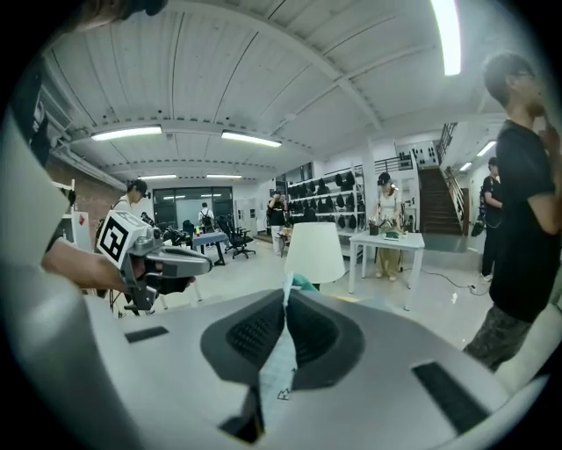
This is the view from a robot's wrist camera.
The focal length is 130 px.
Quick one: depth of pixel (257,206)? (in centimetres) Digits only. 518.6
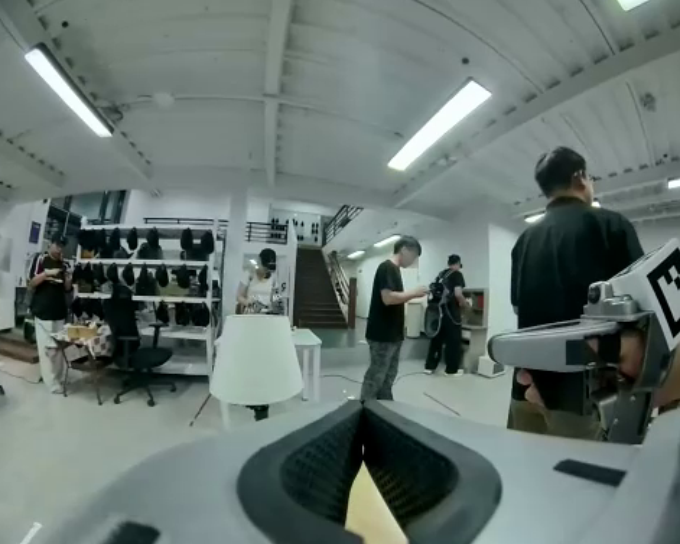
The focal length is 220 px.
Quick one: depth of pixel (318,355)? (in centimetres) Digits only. 168.5
